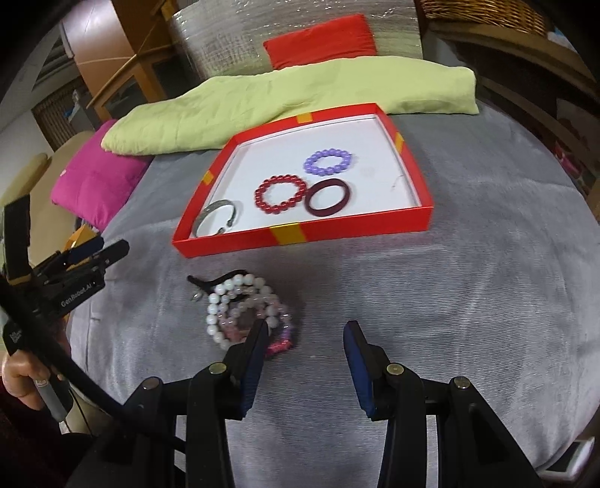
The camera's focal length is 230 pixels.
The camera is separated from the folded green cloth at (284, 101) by 357 millimeters.
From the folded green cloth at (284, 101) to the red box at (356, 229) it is 335 millimeters.
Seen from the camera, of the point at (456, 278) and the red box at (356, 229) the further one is the red box at (356, 229).
